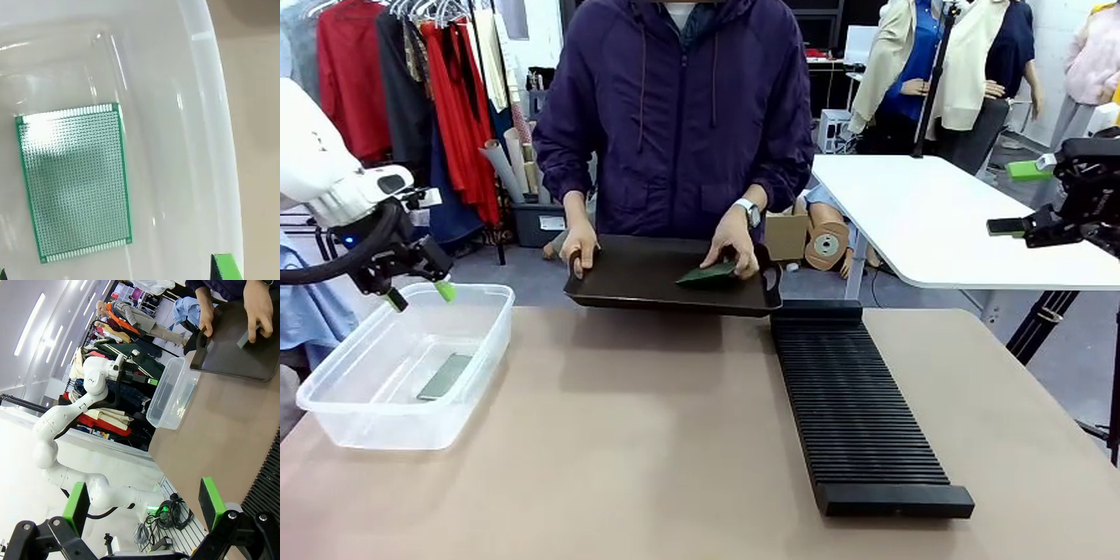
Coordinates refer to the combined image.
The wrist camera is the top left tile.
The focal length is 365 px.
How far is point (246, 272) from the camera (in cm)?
36.5
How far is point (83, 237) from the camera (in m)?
0.302
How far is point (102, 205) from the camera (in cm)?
30.2
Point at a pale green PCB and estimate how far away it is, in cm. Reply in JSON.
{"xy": [74, 181], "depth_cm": 29.1}
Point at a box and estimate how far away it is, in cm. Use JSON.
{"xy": [210, 51], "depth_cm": 19.4}
